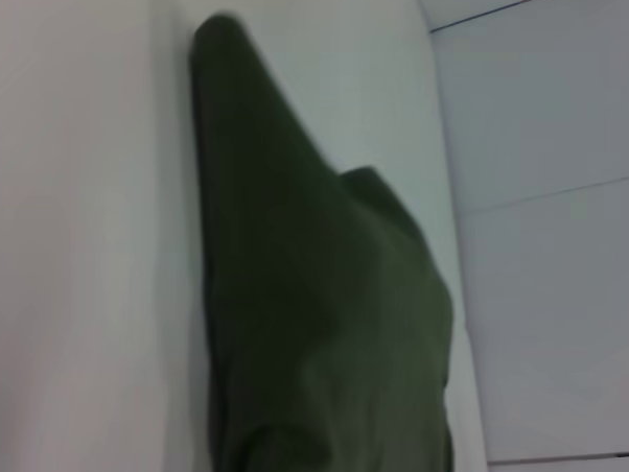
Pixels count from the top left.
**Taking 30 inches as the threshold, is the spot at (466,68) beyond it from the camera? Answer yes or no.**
yes

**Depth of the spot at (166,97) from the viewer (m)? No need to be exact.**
0.28 meters

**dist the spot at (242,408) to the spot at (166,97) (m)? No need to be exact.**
0.14 meters

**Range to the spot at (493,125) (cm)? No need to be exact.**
104 centimeters

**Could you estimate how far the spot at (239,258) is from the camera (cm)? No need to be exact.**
27 centimeters

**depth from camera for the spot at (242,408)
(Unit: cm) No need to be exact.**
25 centimeters

